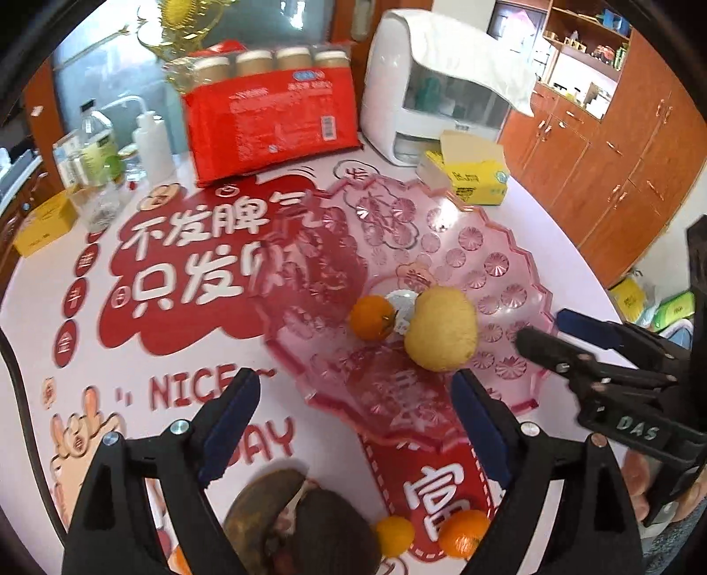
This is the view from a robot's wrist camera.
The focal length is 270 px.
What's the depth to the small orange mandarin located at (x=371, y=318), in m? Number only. 0.224
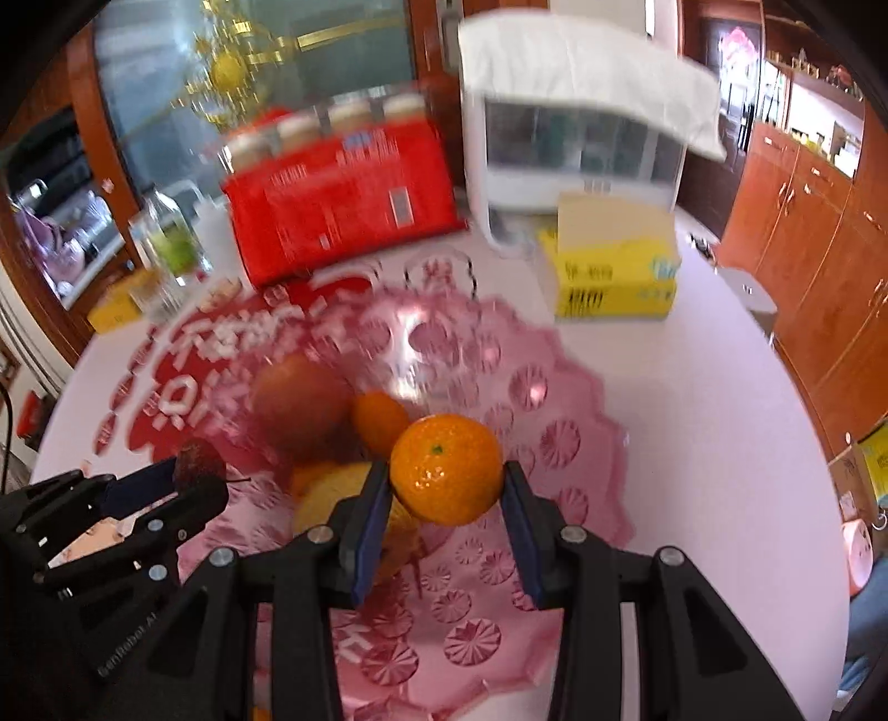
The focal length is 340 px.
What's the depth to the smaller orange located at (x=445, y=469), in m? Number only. 0.098
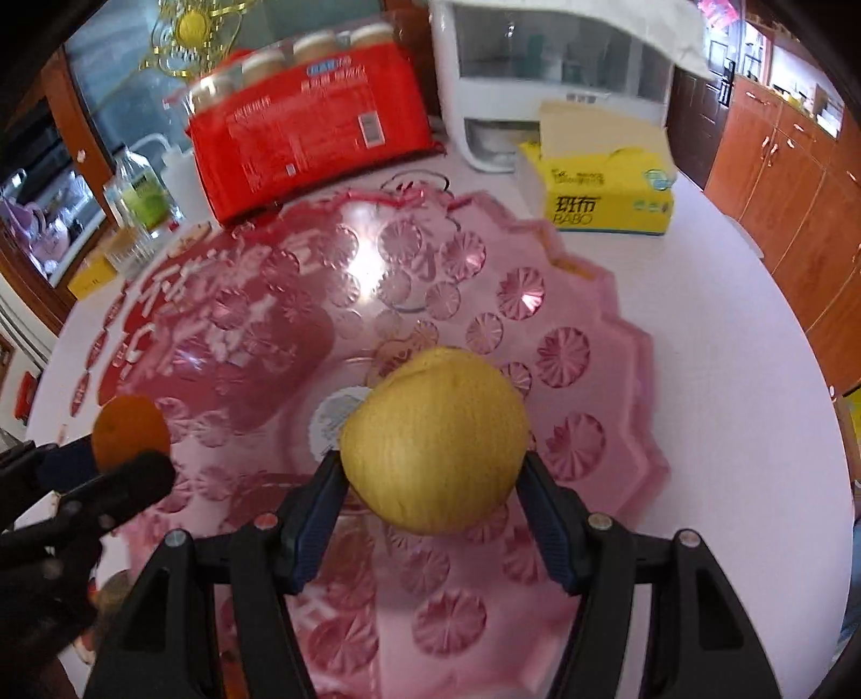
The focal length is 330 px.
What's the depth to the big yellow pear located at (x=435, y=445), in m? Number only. 0.089
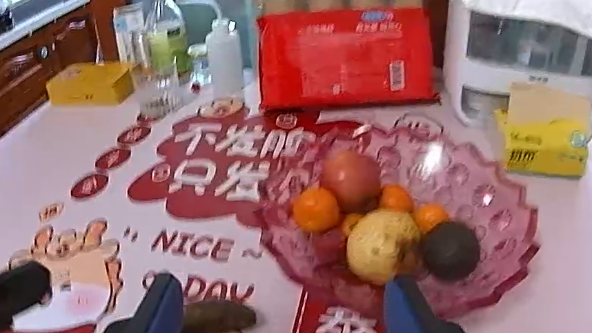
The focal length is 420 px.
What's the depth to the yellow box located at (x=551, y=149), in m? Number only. 0.481
